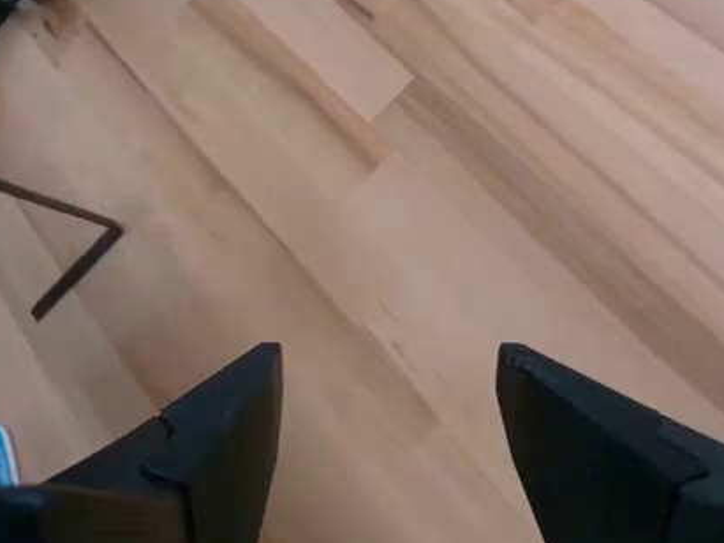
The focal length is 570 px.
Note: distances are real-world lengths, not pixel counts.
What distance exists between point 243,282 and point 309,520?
0.153 meters

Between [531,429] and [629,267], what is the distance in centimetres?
25.5

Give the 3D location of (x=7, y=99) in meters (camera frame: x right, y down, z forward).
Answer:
(-0.291, -0.141, 0.455)

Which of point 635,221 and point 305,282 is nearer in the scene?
point 635,221

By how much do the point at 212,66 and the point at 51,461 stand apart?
290 millimetres

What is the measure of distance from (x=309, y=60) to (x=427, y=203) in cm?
13.2

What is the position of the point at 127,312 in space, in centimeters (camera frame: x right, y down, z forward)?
(-16.4, 2.9, 39.6)

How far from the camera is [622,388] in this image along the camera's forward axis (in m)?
0.309

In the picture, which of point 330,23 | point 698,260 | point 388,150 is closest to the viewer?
point 698,260

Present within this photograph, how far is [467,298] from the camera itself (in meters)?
0.337

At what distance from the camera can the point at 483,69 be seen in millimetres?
354

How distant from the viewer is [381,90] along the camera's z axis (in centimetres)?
37.0

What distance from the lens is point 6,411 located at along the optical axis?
0.232 meters

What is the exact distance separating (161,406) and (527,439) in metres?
0.333

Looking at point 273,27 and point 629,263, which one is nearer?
point 629,263

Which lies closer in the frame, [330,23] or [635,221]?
[635,221]

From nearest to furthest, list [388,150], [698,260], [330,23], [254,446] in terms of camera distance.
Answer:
[254,446], [698,260], [388,150], [330,23]

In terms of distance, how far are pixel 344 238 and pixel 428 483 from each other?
154 millimetres

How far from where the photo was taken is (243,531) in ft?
0.262

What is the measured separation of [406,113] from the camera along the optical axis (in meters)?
0.364

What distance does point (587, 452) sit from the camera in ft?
0.252

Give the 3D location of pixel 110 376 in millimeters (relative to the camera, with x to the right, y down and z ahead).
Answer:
(-176, 73, 392)

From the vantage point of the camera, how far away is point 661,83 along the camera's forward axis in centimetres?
32.6
